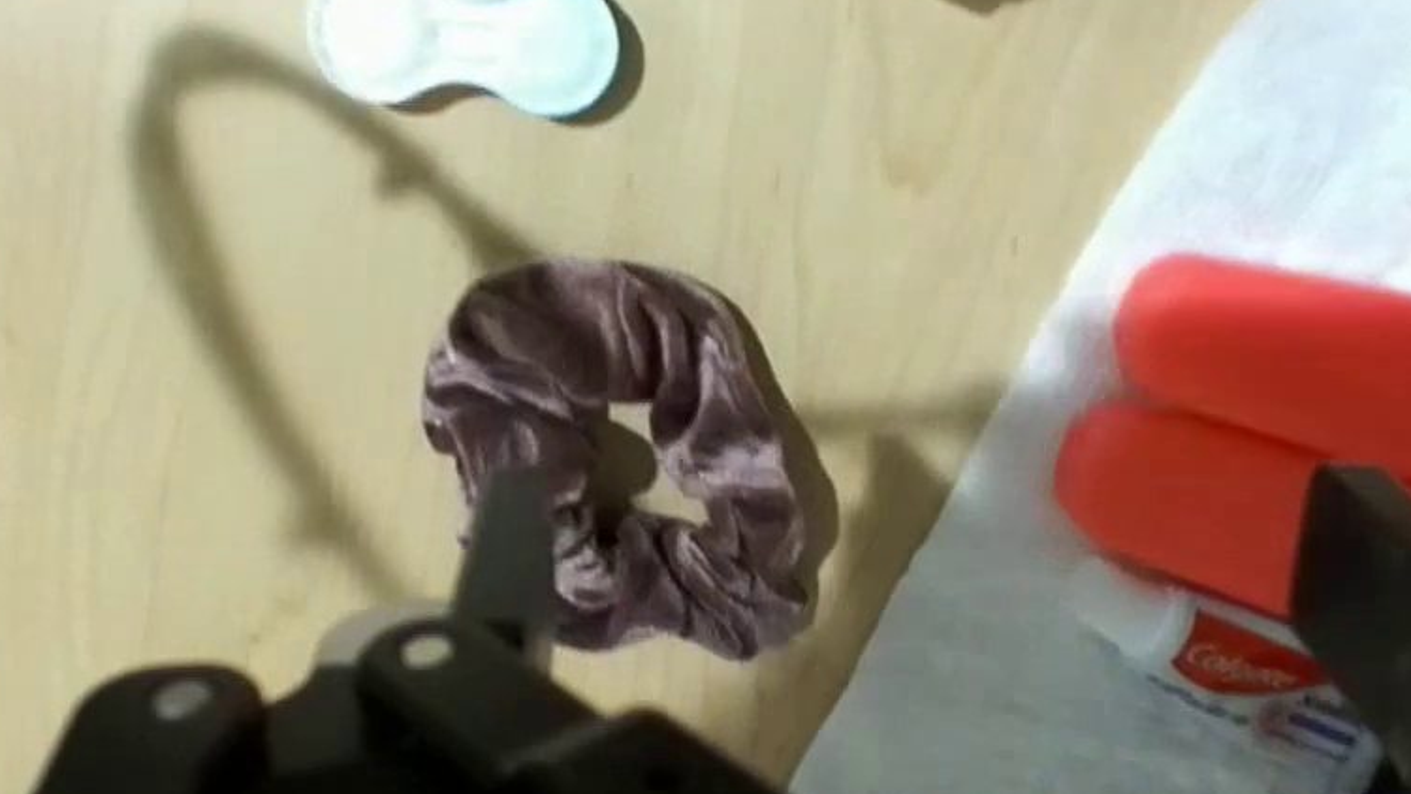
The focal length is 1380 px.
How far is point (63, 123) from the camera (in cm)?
31.3
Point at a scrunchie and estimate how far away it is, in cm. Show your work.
Pixel: (580, 333)
Endpoints: (540, 262), (679, 636)
Apparent size = sqrt((679 - 540)^2 + (636 - 262)^2) = 399 px
Actual size: about 9.2 cm
Depth = focal length * actual size / apparent size = 1380 * 9.2 / 399 = 31.8 cm
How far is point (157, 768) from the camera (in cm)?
9.9
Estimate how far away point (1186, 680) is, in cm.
33.1
